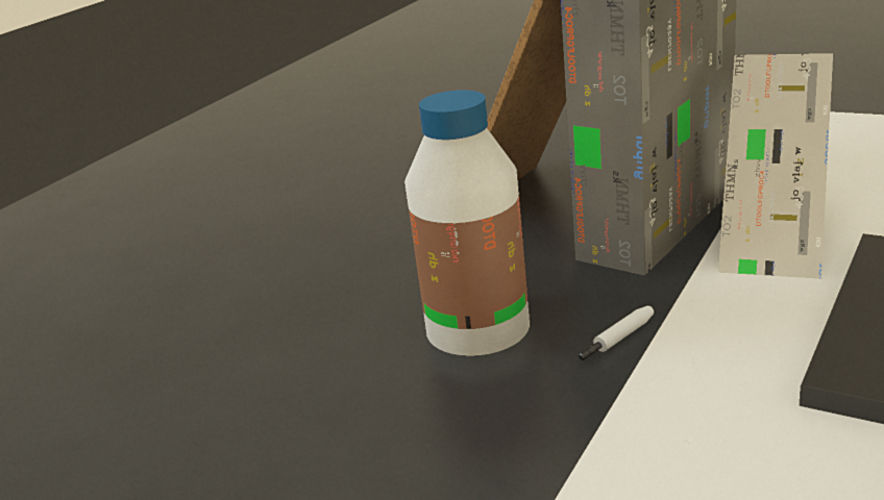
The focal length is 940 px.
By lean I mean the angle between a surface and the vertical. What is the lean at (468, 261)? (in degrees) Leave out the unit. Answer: 0
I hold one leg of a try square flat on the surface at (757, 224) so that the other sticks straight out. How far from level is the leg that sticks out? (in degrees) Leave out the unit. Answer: 42
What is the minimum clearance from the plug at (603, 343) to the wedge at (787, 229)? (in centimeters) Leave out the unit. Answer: 6
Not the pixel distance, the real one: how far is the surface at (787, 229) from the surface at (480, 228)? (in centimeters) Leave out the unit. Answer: 18
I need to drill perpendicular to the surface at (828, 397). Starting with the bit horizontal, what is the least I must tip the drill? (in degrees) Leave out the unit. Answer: 1
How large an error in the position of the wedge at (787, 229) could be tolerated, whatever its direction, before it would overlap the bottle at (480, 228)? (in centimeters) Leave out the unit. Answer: 11
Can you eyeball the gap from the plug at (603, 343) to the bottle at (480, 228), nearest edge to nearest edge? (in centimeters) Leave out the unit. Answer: 3
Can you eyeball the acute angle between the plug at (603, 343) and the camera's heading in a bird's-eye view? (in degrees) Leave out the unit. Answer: 51
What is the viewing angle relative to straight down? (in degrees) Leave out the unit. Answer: 63
